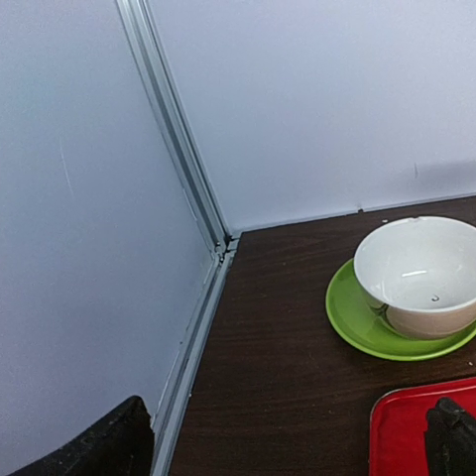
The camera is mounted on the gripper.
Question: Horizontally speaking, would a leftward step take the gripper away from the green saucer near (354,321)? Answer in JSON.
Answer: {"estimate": true}

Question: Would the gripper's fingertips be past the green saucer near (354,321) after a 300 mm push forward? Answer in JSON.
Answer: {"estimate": true}

